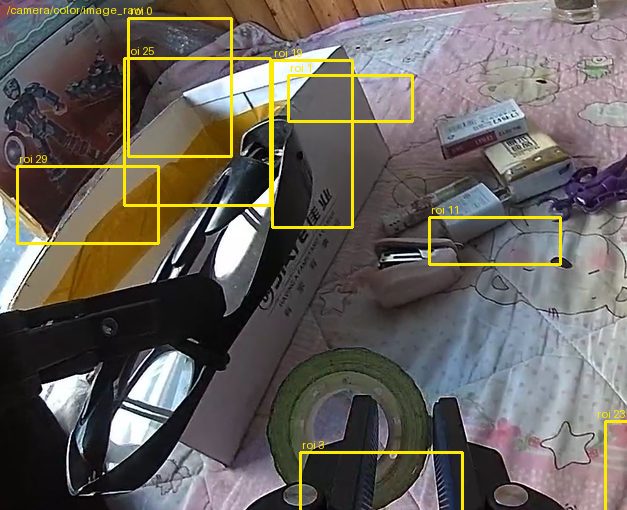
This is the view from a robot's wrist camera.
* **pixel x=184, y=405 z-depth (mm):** 134
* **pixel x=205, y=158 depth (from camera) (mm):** 512
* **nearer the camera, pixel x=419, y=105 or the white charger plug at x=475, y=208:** white charger plug at x=475, y=208
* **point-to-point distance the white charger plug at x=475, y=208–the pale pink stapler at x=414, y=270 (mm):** 64
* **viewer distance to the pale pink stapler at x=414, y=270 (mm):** 277
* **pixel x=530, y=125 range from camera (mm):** 317
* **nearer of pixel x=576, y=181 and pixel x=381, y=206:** pixel x=576, y=181
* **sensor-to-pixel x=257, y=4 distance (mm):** 816
